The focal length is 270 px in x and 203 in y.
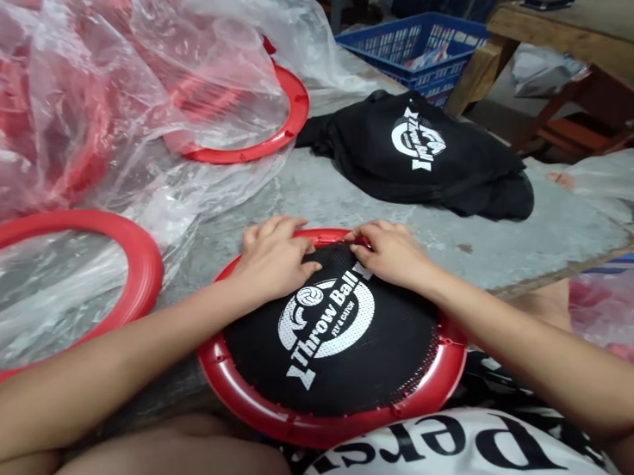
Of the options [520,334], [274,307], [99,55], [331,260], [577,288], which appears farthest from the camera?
[577,288]

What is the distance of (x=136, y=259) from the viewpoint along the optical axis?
35.0cm

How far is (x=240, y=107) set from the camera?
0.52 metres

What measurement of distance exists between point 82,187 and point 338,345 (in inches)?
17.40

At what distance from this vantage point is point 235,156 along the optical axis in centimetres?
51.5

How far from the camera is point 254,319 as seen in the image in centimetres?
31.1

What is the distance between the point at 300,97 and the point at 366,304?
50.0cm

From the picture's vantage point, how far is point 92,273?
35.1 centimetres

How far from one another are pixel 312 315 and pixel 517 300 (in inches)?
16.47

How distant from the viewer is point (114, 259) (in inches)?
14.50

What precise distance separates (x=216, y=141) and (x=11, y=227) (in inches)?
13.97

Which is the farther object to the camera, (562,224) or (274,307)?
(562,224)

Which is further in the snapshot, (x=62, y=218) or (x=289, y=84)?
(x=289, y=84)

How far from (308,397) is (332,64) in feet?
2.48

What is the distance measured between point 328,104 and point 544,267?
0.58 metres

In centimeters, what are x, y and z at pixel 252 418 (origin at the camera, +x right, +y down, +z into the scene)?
(-6.2, 22.4, 25.9)

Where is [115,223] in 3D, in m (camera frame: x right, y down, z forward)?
(-0.292, -0.027, 0.383)

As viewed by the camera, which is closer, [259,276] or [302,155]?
[259,276]

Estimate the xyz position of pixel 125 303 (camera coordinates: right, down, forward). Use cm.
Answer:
(-23.0, 10.5, 32.1)

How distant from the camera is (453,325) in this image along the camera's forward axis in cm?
30.3

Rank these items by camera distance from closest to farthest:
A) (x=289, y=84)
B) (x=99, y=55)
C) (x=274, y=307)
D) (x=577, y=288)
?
1. (x=274, y=307)
2. (x=99, y=55)
3. (x=289, y=84)
4. (x=577, y=288)

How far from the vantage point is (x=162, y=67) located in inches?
20.56

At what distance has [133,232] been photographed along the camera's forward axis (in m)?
0.38
